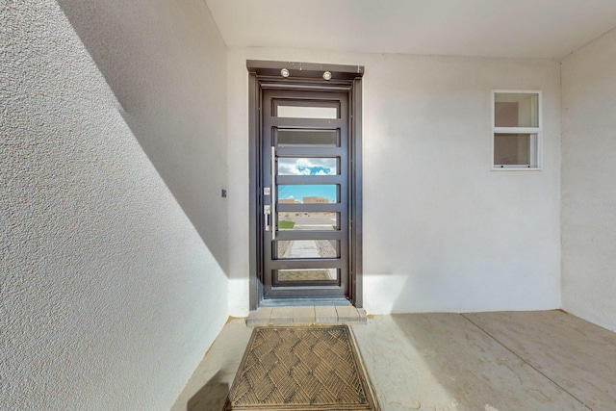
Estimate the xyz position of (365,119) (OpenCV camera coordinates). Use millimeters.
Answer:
(588, -879, 2057)

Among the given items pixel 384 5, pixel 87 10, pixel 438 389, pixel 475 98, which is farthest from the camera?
pixel 475 98

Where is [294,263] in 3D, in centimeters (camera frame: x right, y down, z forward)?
(-15, 62, 215)

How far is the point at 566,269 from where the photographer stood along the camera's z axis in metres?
2.11

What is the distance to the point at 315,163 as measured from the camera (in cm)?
216

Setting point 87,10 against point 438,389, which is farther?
point 438,389

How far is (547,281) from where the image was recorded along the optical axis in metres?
2.15

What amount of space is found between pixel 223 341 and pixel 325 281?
1098mm

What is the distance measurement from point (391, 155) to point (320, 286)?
1.59 m

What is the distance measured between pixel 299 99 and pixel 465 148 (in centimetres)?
182

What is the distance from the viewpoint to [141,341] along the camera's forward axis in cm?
94

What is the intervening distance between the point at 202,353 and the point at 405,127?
2.69 meters

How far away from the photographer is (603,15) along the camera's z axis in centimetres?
164

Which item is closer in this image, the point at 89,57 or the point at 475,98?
the point at 89,57

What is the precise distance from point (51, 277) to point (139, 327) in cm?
47

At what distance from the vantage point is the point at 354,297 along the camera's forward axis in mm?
2070

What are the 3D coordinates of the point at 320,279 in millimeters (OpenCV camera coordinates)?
(135, 829, 2240)

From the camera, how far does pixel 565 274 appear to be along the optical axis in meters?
2.12

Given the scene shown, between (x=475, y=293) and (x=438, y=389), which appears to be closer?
(x=438, y=389)

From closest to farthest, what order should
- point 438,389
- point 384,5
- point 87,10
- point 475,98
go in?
point 87,10 → point 438,389 → point 384,5 → point 475,98

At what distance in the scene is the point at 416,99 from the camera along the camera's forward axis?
2.07 meters

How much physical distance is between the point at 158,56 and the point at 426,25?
6.83ft

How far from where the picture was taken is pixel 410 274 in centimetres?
210
